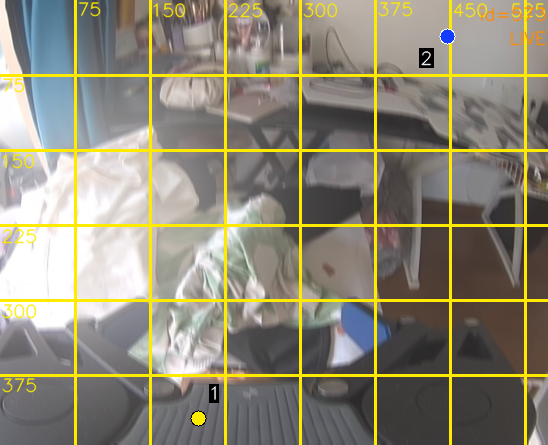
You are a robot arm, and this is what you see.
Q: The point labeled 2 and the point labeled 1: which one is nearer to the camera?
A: the point labeled 1
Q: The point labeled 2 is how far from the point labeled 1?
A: 1506mm
